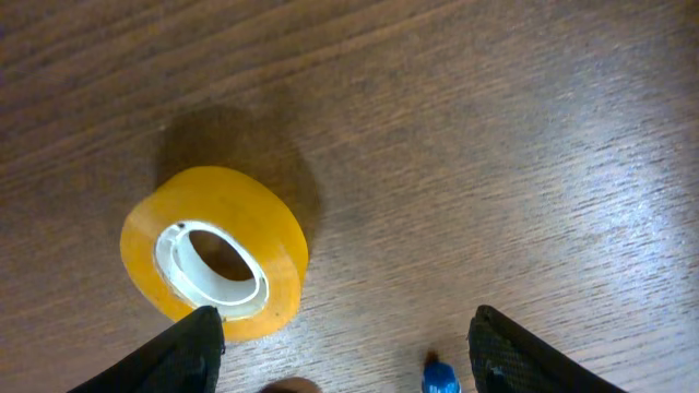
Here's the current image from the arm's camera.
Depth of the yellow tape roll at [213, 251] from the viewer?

12.7cm

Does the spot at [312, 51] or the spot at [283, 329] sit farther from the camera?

the spot at [283, 329]

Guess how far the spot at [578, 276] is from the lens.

12.7cm

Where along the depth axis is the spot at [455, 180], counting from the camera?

11.3cm

